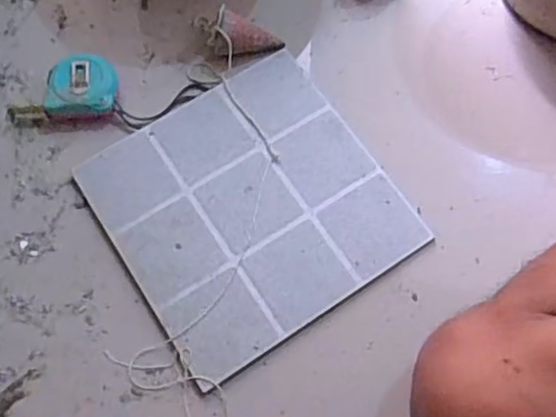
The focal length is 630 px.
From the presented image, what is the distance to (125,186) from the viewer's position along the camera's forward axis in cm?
61.1

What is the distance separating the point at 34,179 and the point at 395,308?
369mm

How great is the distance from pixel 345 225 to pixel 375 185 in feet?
0.163

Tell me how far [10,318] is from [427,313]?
14.73 inches

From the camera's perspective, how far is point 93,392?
0.552 meters

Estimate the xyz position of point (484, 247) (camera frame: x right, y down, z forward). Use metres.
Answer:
(0.192, 0.036, 0.585)

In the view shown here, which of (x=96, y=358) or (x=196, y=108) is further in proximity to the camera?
(x=196, y=108)

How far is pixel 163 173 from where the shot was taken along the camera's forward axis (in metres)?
0.610

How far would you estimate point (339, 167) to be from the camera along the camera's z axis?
1.998 ft

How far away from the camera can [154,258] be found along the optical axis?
583 mm

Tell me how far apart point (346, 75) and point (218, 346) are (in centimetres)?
30.2

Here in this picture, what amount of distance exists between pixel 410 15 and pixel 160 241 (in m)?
0.363

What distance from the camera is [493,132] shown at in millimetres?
633

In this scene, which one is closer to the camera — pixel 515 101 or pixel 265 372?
pixel 265 372

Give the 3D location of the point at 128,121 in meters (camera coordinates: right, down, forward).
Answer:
(-0.149, -0.088, 0.639)

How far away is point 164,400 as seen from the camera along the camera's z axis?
545 millimetres

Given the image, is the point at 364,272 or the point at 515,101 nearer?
the point at 364,272

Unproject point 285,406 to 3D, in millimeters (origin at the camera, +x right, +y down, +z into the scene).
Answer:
(7, 169, 542)

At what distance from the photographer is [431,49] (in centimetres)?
67.3

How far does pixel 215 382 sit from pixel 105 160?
239 millimetres

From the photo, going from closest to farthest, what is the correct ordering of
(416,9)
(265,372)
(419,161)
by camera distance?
(265,372), (419,161), (416,9)

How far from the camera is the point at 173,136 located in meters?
0.624

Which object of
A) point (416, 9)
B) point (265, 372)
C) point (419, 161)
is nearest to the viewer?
point (265, 372)
